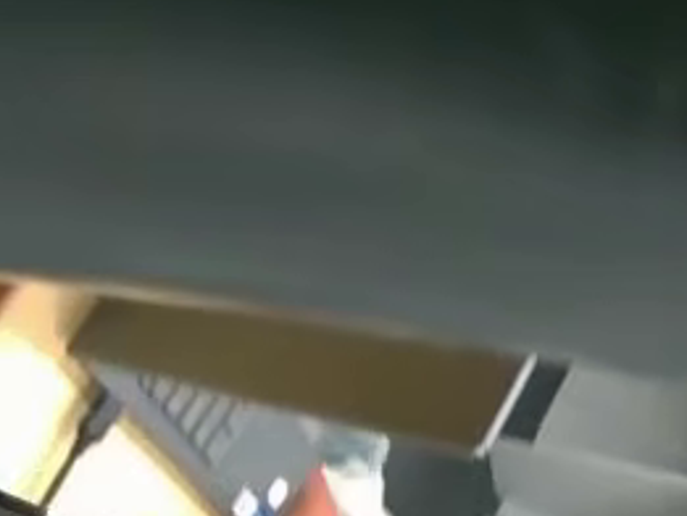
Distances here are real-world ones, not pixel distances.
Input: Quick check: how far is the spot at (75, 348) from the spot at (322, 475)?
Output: 26.6 centimetres.
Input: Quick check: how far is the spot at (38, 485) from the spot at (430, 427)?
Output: 25.0 centimetres.
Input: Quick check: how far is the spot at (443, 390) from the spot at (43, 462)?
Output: 24.9 centimetres.
